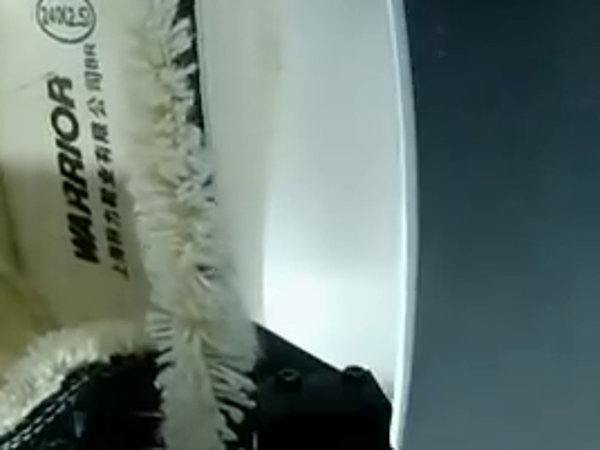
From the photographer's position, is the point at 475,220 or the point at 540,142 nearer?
the point at 540,142

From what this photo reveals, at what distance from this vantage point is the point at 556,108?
0.23 m

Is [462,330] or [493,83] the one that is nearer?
[493,83]

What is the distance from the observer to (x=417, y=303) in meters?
0.29

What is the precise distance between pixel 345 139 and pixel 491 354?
0.18m

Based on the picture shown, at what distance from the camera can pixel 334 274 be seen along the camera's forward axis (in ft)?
0.98

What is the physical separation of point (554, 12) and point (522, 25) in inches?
0.82

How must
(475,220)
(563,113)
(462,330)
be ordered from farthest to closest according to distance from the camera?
(462,330) > (475,220) > (563,113)

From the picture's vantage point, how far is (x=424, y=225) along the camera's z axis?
0.27m

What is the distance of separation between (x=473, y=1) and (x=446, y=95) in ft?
0.18

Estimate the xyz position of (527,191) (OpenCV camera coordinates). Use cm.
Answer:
(13.2, -1.6, 25.1)

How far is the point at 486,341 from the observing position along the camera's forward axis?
292 mm

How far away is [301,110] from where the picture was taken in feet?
0.86

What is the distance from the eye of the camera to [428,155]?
10.15 inches

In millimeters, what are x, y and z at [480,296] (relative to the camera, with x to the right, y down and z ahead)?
(114, 47, 282)

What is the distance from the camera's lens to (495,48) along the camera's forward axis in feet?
0.74

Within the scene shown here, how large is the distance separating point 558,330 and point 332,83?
217 mm

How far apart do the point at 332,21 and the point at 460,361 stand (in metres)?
0.23

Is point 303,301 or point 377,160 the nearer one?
point 377,160

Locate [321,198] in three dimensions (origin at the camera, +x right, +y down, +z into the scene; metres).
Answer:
(0.013, -0.016, 0.282)

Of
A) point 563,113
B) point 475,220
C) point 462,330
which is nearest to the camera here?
point 563,113

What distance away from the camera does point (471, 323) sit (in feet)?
0.95

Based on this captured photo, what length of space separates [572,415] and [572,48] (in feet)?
0.86
